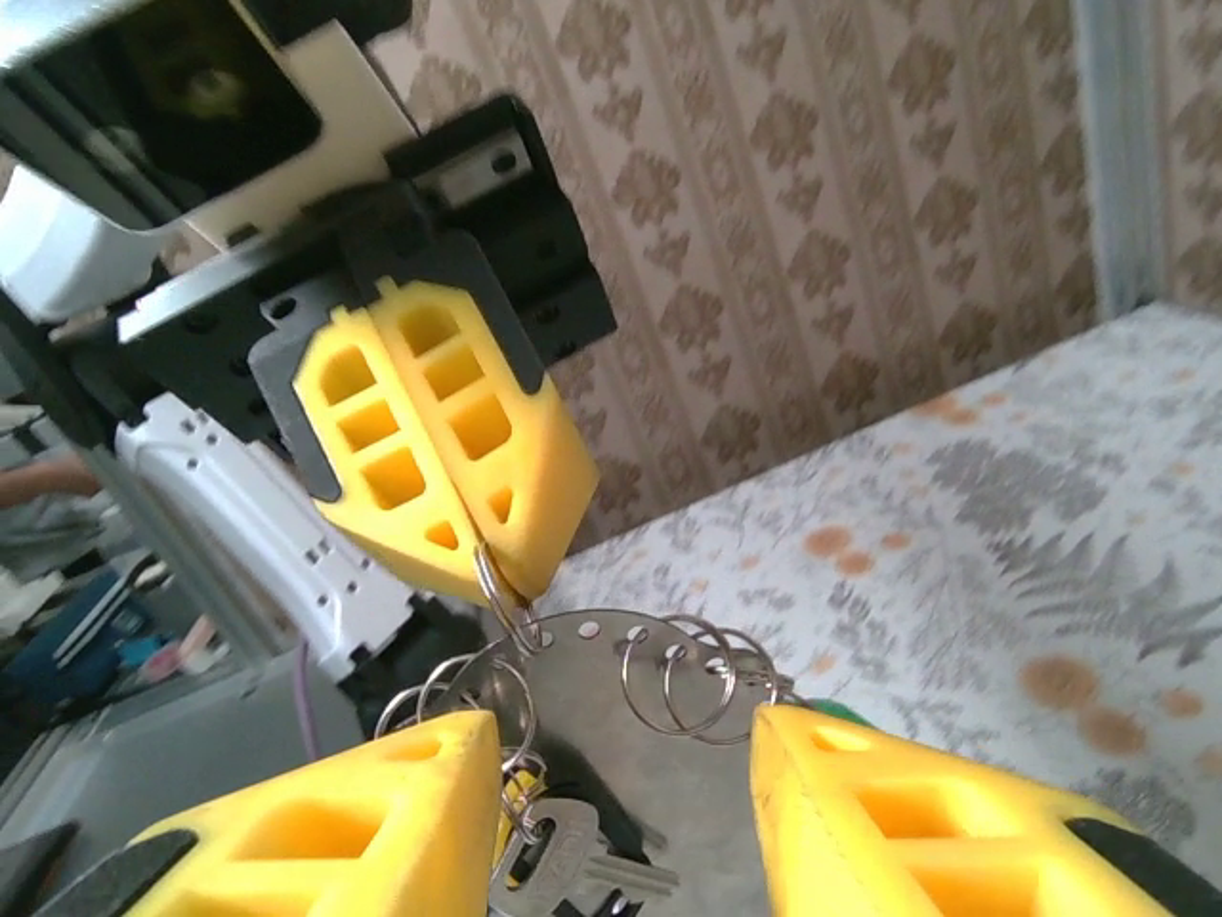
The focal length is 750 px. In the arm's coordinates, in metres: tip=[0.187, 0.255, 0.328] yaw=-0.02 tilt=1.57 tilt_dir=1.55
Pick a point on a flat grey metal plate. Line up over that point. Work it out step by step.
Flat grey metal plate: at (640, 698)
Where the gripper would land: below the image
Error right in the image ≈ -0.007 m
Error up in the image ≈ 0.037 m
Image right, in the arm's axes = (cos(yaw), sin(yaw)) = (cos(-0.02), sin(-0.02)) = (1.000, -0.020)
Image up, in the arm's axes = (-sin(yaw), cos(yaw)) = (0.020, 1.000)
Move = error right × image right + error up × image up = -0.007 × (1.000, -0.020) + 0.037 × (0.020, 1.000) = (-0.006, 0.037) m
Target = tip + move = (0.187, 0.255) + (-0.006, 0.037) = (0.181, 0.292) m
Length of the move = √((-0.006)² + 0.037²) = 0.037 m
Lined up to begin with (within 0.02 m)? 0.037 ≥ 0.02, so no
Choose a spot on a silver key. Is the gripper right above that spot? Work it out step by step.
Silver key: at (575, 870)
Where the gripper would land: below the image
Error right in the image ≈ -0.031 m
Error up in the image ≈ 0.028 m
Image right, in the arm's axes = (cos(yaw), sin(yaw)) = (cos(-0.02), sin(-0.02)) = (1.000, -0.020)
Image up, in the arm's axes = (-sin(yaw), cos(yaw)) = (0.020, 1.000)
Move = error right × image right + error up × image up = -0.031 × (1.000, -0.020) + 0.028 × (0.020, 1.000) = (-0.030, 0.029) m
Target = tip + move = (0.187, 0.255) + (-0.030, 0.029) = (0.157, 0.284) m
Length of the move = √((-0.030)² + 0.029²) = 0.042 m
Lined up (within 0.02 m)? 0.042 ≥ 0.02, so no
